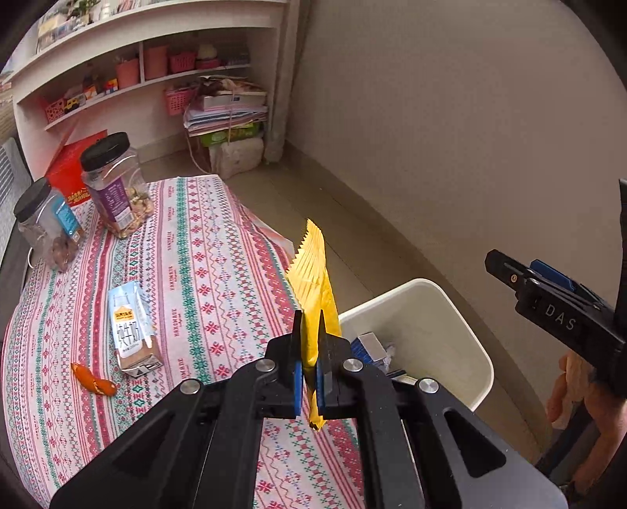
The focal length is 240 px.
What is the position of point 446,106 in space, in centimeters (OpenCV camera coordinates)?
(32.5, -36.0, 41.4)

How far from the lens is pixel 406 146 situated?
22.19 inches

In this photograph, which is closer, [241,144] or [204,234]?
[204,234]

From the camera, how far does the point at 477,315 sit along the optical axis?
20.95 inches

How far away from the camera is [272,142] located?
892mm

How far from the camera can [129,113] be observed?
2.396 ft

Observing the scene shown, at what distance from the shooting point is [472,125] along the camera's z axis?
0.386m

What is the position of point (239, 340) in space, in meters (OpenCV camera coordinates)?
(-0.082, 0.096, 0.265)

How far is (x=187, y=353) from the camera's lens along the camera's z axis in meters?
0.241

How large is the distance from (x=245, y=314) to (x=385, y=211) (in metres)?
0.575

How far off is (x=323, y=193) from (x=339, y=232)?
21.2 cm

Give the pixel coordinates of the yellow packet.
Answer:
[318,290]

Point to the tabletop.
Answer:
(220,251)

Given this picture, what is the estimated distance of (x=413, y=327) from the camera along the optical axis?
40.5 centimetres

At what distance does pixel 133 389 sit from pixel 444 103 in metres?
0.775

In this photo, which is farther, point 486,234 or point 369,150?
point 369,150

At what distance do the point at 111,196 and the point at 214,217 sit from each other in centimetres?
18.3

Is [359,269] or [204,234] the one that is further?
[359,269]

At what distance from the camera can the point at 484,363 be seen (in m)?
0.272
